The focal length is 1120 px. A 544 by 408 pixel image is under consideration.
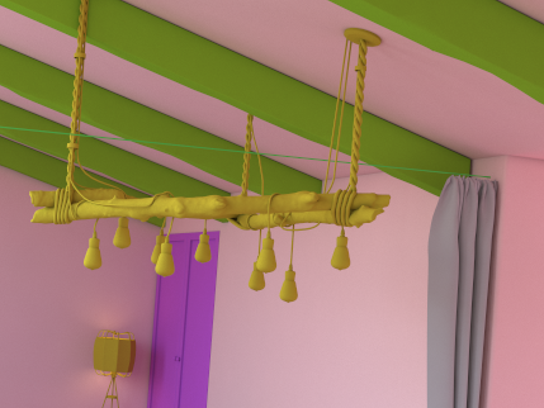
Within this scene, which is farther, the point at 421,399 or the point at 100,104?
the point at 100,104

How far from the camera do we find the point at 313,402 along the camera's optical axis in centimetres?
893

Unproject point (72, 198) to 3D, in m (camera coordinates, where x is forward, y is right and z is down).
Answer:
(6.21, -1.11, -0.03)

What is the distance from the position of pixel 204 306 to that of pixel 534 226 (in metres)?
4.68

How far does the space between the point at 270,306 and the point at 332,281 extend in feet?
3.58

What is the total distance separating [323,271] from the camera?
9.01 metres

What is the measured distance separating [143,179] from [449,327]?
14.0 ft

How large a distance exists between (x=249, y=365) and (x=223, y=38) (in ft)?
14.0

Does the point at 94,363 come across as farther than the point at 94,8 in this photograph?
Yes

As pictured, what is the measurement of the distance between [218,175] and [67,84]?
1402 millimetres

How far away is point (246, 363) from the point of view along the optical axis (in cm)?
1012

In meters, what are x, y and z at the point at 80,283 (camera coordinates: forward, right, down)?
(12.06, -2.07, 0.86)

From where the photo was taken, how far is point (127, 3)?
6438mm

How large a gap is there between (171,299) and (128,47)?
5924 millimetres

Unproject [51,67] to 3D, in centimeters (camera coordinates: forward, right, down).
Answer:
(826, -163, -101)

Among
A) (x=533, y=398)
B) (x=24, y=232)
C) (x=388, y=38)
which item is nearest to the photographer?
(x=388, y=38)

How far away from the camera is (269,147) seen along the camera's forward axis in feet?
28.5

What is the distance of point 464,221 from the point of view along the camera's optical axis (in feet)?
23.1

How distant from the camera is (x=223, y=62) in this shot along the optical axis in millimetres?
6673

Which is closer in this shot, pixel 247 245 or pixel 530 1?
pixel 530 1

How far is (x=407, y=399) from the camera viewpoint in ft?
25.5

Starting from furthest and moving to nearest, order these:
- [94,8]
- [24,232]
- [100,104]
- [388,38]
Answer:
[24,232], [100,104], [94,8], [388,38]

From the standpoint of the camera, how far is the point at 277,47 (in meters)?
6.43
